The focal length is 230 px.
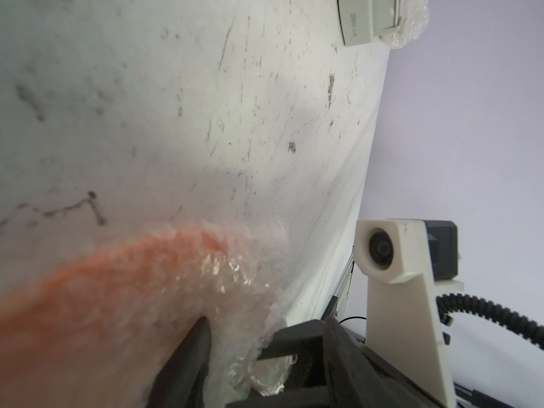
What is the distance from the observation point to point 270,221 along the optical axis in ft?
0.51

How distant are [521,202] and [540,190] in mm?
34

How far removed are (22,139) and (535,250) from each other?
77.1cm

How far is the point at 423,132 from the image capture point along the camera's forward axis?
0.52 metres

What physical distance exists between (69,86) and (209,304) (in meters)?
0.09

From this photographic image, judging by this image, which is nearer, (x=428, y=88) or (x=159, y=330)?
(x=159, y=330)

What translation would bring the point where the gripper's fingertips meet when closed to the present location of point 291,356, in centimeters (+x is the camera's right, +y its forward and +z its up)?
(1.1, 3.8, -3.3)

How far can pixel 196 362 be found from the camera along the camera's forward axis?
73 mm

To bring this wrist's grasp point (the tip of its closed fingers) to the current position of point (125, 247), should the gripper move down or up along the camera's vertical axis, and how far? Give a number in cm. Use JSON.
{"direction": "up", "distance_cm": 3.6}

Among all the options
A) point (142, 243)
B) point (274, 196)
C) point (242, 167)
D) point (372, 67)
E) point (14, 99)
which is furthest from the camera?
point (372, 67)

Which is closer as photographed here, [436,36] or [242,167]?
[242,167]

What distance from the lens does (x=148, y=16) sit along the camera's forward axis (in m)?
0.06

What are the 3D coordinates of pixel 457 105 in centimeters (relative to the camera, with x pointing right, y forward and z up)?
(39.4, 48.4, 19.7)

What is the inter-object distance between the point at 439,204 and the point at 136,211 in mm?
646

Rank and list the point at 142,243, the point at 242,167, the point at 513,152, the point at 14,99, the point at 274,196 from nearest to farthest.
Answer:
the point at 14,99
the point at 142,243
the point at 242,167
the point at 274,196
the point at 513,152

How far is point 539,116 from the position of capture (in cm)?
43.8

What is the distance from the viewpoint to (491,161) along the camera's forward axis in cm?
48.5

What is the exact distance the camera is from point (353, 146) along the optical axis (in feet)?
1.08

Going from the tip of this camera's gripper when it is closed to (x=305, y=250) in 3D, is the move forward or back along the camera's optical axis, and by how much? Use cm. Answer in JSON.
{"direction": "forward", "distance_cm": 14.1}

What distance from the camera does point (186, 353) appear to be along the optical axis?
0.243 feet

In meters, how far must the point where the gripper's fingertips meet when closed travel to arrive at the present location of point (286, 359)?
0.05

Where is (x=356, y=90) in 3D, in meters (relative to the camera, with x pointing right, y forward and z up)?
(0.102, 0.276, 0.129)

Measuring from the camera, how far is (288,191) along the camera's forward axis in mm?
169

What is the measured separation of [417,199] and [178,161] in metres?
0.62

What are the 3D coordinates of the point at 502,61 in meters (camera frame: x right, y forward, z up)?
(0.445, 0.438, 0.258)

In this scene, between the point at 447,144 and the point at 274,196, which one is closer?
the point at 274,196

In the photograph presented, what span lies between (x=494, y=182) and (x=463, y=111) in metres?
0.16
